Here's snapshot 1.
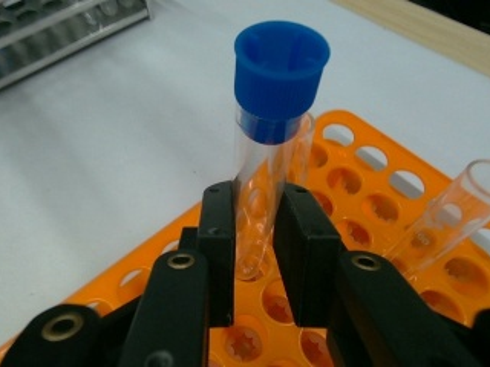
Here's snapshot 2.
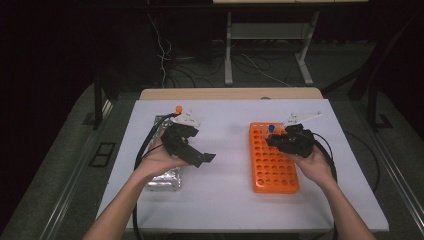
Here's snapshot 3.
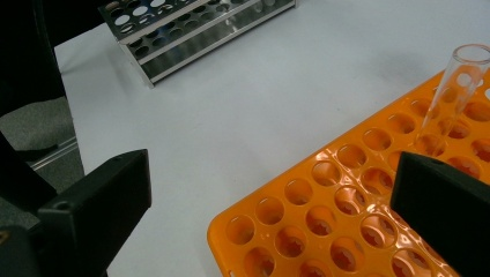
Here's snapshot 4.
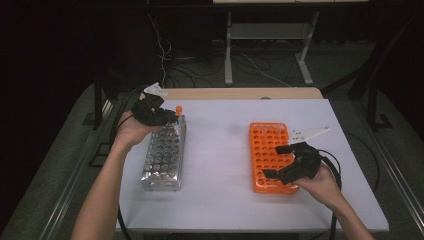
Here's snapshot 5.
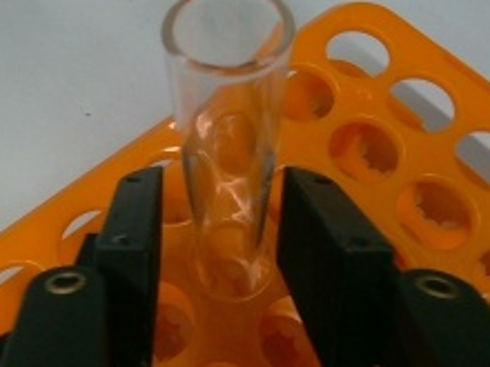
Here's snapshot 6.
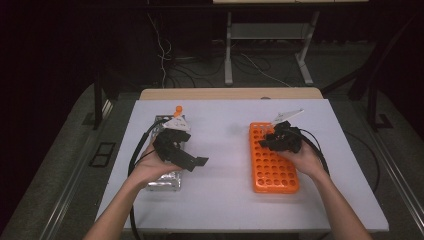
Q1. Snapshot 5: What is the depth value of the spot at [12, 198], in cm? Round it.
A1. approx. 16 centimeters

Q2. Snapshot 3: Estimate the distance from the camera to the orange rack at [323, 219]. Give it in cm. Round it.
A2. approx. 16 centimeters

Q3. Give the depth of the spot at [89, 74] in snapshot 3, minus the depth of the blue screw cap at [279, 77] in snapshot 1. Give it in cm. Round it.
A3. 32 centimeters

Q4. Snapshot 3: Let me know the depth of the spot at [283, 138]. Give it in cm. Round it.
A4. approx. 25 centimeters

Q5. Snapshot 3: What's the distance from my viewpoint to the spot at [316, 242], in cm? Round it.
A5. approx. 15 centimeters

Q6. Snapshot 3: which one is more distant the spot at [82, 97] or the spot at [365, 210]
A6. the spot at [82, 97]

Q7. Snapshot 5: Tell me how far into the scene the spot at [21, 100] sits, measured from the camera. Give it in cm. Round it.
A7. approx. 18 centimeters

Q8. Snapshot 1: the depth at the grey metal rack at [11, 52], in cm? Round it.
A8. approx. 27 centimeters

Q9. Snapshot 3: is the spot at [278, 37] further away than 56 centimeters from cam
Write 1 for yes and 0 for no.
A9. 0

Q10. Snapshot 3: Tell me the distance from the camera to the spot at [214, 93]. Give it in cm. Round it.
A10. approx. 30 centimeters

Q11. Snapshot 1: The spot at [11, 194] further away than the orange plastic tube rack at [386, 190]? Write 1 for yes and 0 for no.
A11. 1

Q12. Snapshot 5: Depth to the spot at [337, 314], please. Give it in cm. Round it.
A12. approx. 7 centimeters

